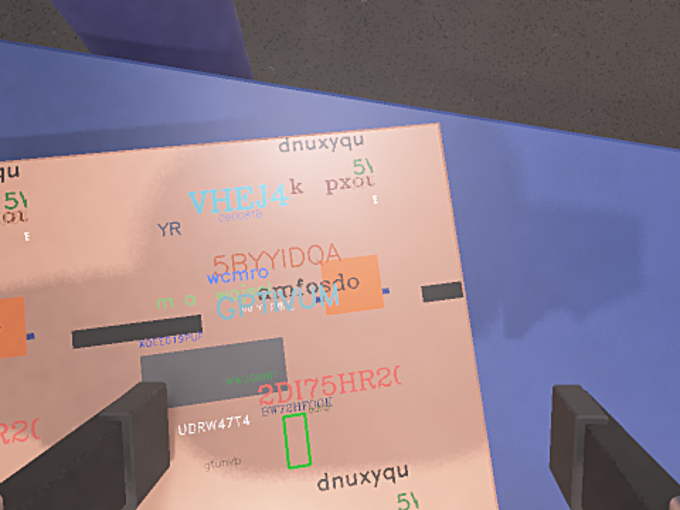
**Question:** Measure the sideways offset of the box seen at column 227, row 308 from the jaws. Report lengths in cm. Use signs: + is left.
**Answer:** 3

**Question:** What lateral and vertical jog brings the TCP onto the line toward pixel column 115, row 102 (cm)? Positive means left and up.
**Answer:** (9, 8)

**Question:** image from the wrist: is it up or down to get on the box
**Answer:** up

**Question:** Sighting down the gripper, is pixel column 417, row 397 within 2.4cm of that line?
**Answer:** Yes.

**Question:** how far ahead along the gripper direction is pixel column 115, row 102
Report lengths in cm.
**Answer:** 8

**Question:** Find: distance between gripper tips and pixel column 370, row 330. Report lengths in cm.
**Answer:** 2

